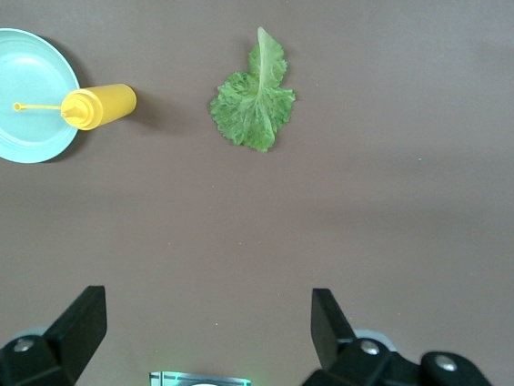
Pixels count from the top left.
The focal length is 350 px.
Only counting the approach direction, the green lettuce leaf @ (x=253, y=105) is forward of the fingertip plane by 0.371 meters.
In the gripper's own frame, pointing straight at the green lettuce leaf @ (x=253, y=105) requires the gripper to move up.
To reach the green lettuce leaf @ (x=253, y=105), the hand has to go right.
